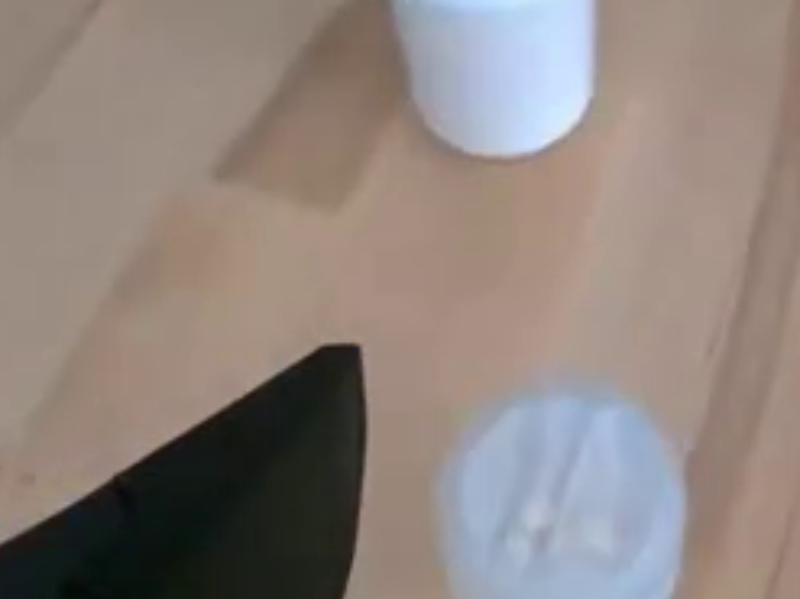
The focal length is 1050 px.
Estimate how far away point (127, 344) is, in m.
0.207
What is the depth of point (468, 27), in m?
0.191
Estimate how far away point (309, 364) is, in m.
0.100
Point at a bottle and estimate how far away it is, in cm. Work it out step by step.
Location: (555, 535)
Edge pixels: (442, 543), (681, 543)
Size in the image = 681 - 442 = 239 px
Physical size ≈ 3.0 cm
Depth = focal length · physical size / size in the image = 1050 · 3.0 / 239 = 13.2 cm
